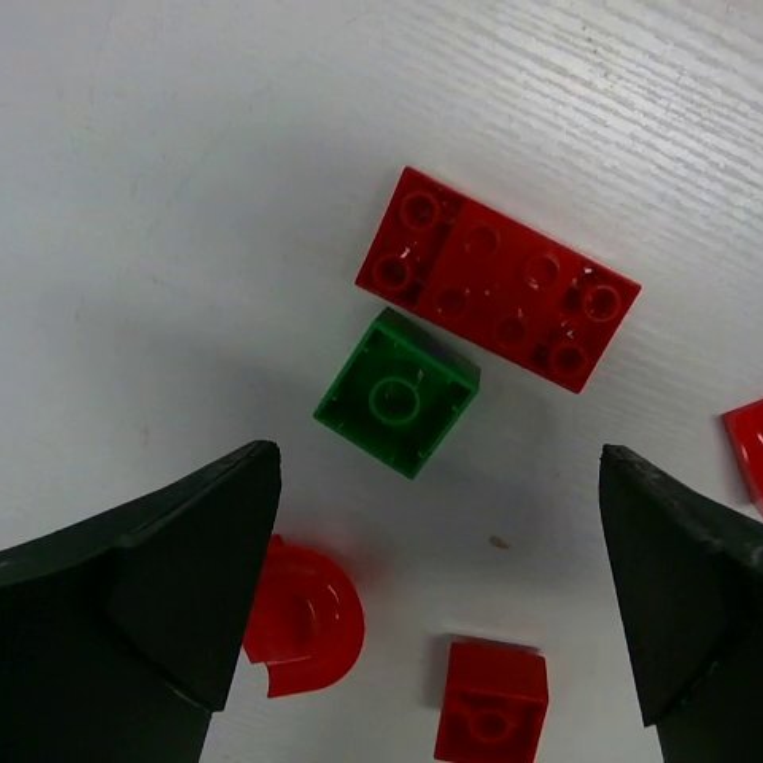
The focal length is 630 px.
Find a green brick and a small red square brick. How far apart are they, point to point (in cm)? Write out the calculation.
Green brick: at (396, 393), depth ~ 16.3 cm
Small red square brick: at (490, 720), depth ~ 19.4 cm
Gap across the image ~ 10.6 cm
Depth gap = 19.4 - 16.3 = 3.1 cm
Total distance = sqrt(gap across the image**2 + depth gap**2) = sqrt(10.6**2 + 3.1**2) = 11.0 cm
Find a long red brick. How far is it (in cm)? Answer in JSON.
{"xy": [498, 301], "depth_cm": 15.4}
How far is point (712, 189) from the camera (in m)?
0.160
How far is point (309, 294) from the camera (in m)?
0.176
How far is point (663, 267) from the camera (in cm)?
16.7
